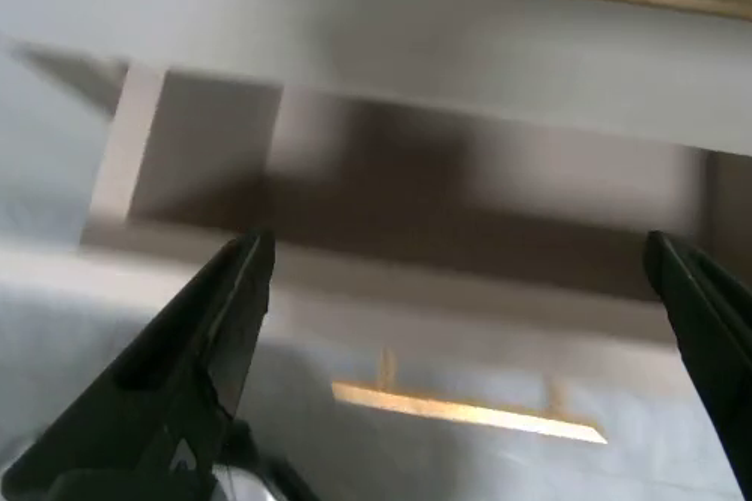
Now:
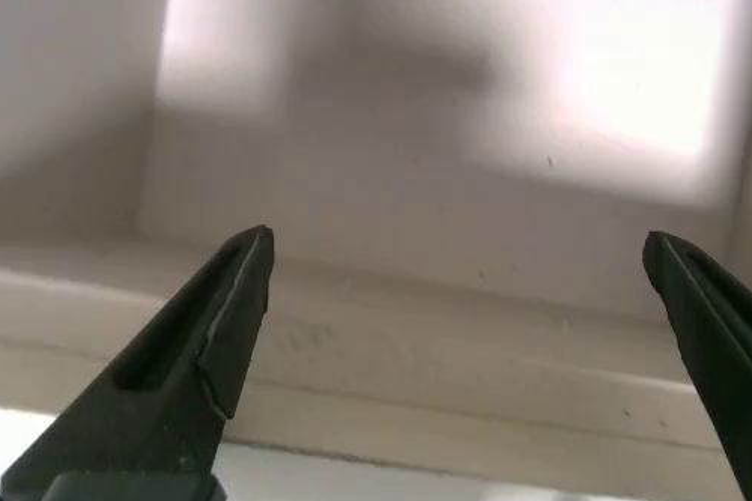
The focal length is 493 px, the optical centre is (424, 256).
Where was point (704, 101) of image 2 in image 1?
hidden
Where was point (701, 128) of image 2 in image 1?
hidden
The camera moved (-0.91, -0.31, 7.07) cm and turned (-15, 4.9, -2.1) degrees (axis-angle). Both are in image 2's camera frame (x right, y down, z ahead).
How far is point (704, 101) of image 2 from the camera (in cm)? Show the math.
Match in image 1: hidden, so can't triangulate
Depth by eye ≈ 26.3 cm
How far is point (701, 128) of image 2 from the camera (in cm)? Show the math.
Match in image 1: hidden, so can't triangulate
Depth by eye ≈ 26.6 cm
